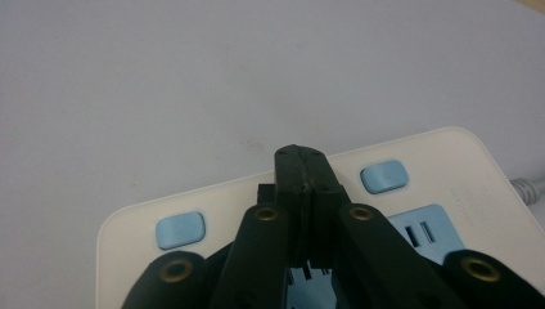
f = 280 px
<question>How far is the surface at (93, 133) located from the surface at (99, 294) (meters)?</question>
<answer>About 0.098 meters.</answer>
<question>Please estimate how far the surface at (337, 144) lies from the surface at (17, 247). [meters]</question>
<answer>About 0.167 meters.</answer>
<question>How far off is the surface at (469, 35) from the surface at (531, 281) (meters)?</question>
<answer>About 0.164 meters.</answer>
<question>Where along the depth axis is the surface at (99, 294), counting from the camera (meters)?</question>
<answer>About 0.097 meters.</answer>
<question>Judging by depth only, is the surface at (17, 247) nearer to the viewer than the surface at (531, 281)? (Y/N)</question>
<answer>N.</answer>
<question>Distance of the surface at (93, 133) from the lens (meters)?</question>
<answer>About 0.161 meters.</answer>
